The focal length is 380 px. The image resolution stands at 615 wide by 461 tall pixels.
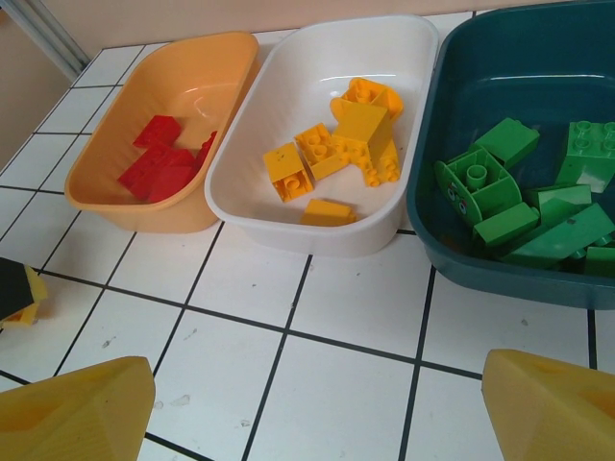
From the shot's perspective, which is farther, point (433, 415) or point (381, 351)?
point (381, 351)

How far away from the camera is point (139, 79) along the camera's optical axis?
17.36 inches

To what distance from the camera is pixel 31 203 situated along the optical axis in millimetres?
480

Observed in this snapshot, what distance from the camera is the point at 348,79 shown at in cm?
41.2

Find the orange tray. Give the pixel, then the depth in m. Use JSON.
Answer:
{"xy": [193, 86], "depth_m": 0.483}

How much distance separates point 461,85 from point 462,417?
0.931 ft

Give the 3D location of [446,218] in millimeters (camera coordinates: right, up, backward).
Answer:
(110, 13, -298)

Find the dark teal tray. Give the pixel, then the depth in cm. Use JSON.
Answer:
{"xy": [500, 78], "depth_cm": 35.2}

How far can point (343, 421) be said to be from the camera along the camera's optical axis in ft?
0.820

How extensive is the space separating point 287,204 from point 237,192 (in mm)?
47

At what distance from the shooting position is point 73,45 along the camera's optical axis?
0.665 meters

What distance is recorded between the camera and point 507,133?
0.307m

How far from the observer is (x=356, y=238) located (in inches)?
10.47

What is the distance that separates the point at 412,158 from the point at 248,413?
0.701 ft

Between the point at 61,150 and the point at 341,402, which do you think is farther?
the point at 61,150

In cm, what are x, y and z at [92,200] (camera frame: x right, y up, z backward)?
(-21.7, 3.5, -38.1)

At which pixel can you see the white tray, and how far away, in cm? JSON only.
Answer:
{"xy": [322, 62], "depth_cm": 40.8}

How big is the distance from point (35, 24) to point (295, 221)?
0.608 m

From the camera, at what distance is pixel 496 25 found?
32.0 cm

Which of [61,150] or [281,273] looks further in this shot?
[61,150]
